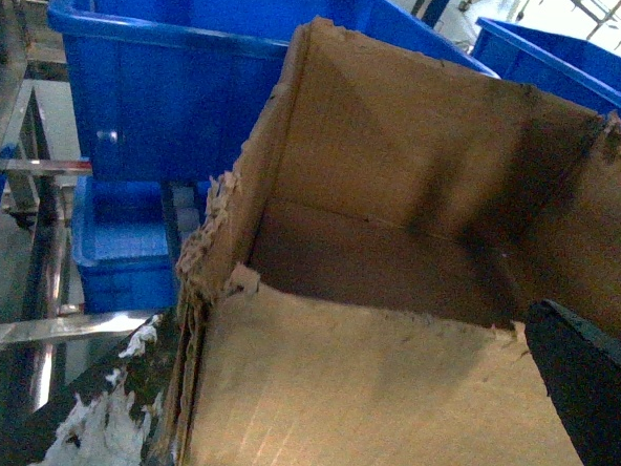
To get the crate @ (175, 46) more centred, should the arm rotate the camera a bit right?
no
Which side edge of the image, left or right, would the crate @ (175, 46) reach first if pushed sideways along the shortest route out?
left
